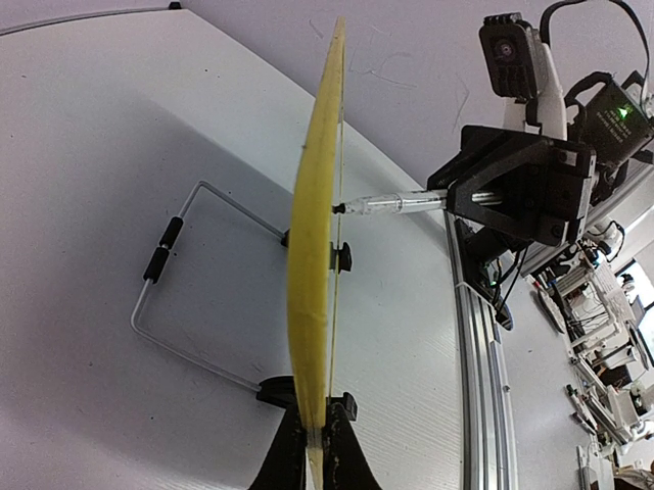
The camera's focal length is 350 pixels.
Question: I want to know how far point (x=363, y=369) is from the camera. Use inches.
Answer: 11.7 inches.

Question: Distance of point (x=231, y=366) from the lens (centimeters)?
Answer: 22.7 centimeters.

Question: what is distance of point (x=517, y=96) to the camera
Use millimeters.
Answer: 186 millimeters.

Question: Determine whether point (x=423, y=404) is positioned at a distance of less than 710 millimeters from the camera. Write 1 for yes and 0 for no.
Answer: 1

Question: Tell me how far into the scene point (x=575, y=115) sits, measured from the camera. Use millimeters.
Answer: 209 millimeters.

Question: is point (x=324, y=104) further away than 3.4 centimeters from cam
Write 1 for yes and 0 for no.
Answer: 1

